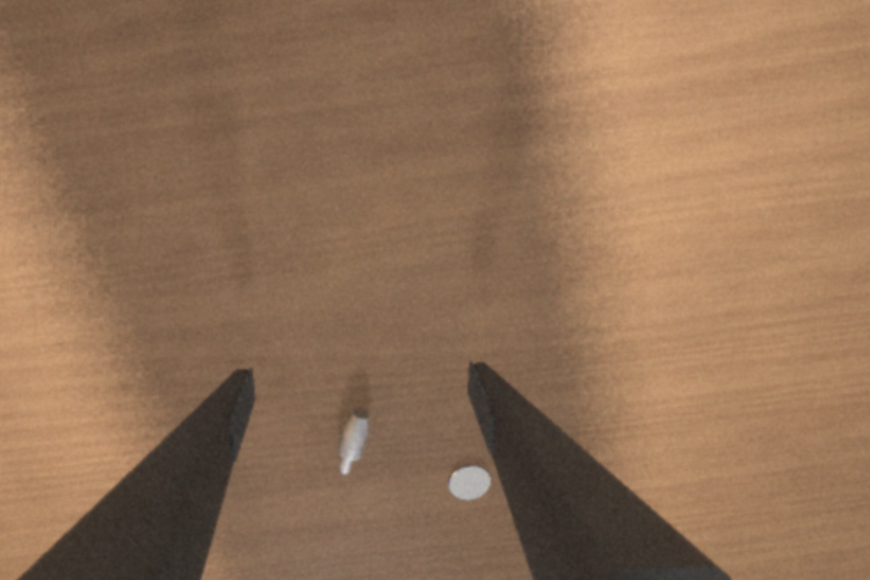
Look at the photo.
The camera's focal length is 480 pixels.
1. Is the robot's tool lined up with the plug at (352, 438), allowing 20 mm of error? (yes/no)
No.
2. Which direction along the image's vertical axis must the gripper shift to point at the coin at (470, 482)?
Down.
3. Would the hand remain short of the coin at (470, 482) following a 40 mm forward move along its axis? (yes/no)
No.
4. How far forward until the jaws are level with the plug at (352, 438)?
7 mm.
